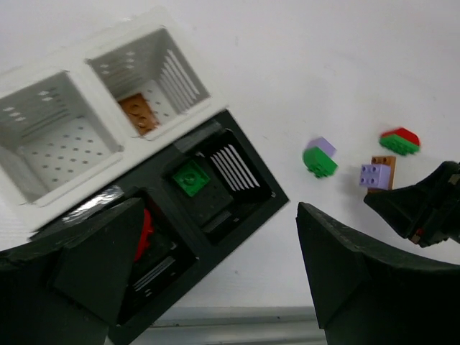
[request] Which of these two is farther away from the gripper's fingertips: the brown lego near (134, 106) or the lilac brick near (374, 176)?
[reply] lilac brick
[request] Someone wants to drag the green lego near (190, 177) to the lilac brick near (374, 176). Do they drag it right or left in the picture?
[reply] right
[request] Which way, up or down in the image, would the green lego near (190, 177) have to slide to end up at the brown lego near (134, 106)?
[reply] up
